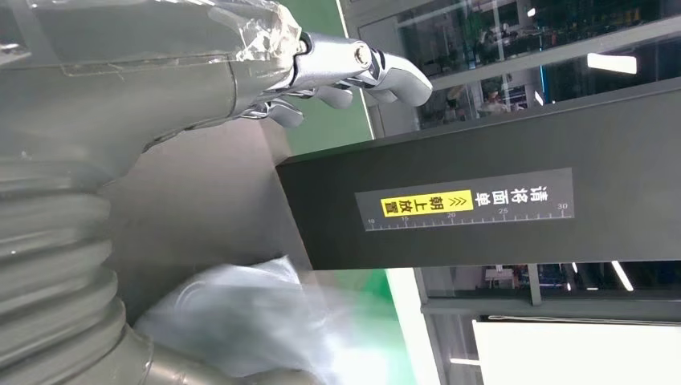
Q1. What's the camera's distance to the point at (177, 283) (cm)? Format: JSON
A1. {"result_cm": 27.3}

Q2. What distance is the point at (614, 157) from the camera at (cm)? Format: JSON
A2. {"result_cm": 27.6}

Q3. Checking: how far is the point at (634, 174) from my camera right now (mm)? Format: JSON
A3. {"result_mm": 276}

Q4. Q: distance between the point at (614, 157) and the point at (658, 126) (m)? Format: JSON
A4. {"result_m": 0.034}

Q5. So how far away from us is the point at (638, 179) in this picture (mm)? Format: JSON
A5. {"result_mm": 276}

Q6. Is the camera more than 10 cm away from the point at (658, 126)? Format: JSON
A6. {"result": true}

